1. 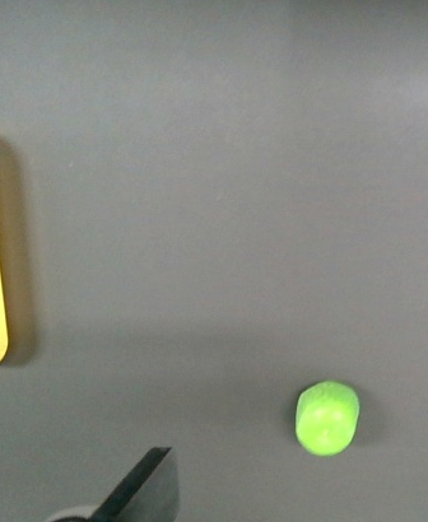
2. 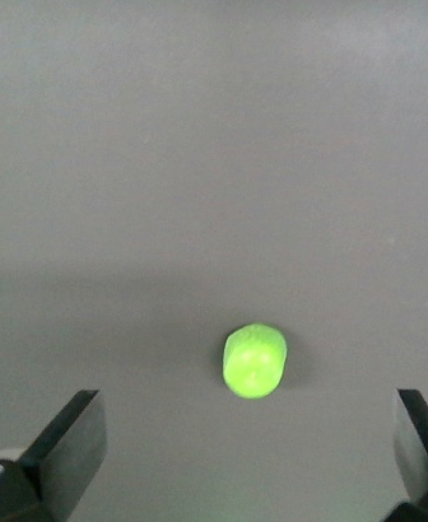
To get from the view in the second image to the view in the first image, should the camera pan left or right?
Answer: left
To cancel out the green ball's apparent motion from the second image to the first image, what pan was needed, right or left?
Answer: right
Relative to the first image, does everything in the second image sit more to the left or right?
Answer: left
